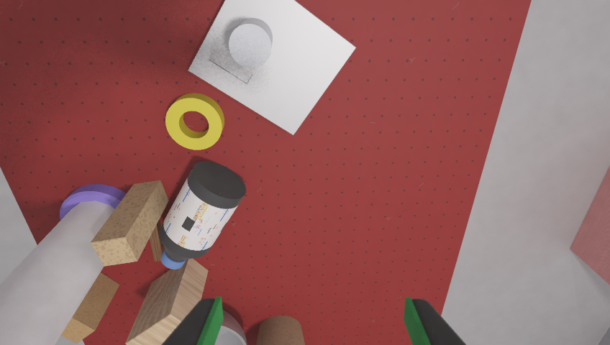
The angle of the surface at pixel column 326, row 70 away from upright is 90°.
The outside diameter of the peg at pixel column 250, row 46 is 3.5 cm.
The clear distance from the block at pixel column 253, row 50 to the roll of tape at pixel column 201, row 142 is 2.0 cm.
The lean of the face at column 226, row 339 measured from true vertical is 40°.
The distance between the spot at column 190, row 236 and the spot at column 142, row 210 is 5.8 cm.
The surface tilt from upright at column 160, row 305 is 0°.
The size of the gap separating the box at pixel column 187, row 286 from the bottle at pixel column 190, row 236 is 1.5 cm.
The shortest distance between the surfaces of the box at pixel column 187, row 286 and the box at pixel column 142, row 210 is 9.4 cm.
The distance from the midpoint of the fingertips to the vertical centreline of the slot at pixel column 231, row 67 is 5.9 cm.
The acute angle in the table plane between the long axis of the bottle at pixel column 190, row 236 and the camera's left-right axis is 57°.
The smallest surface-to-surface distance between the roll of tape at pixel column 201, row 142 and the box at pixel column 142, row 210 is 6.6 cm.
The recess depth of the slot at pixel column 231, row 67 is 0.3 cm.
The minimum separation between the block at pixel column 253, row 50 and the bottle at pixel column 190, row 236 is 8.6 cm.
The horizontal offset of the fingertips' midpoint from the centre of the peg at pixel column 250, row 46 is 4.9 cm.
